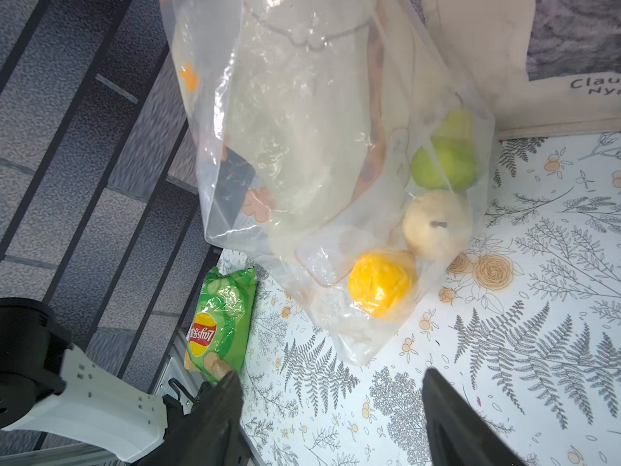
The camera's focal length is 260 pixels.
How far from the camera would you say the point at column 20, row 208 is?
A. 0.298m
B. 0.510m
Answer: B.
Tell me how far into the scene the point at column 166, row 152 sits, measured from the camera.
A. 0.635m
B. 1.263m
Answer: A.
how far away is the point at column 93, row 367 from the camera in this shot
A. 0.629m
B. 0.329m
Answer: B.
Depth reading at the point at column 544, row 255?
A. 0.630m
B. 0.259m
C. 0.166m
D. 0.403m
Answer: B.
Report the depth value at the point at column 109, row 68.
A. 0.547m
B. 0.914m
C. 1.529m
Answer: A.
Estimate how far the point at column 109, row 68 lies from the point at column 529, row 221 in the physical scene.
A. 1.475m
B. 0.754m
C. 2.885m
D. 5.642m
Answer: B.
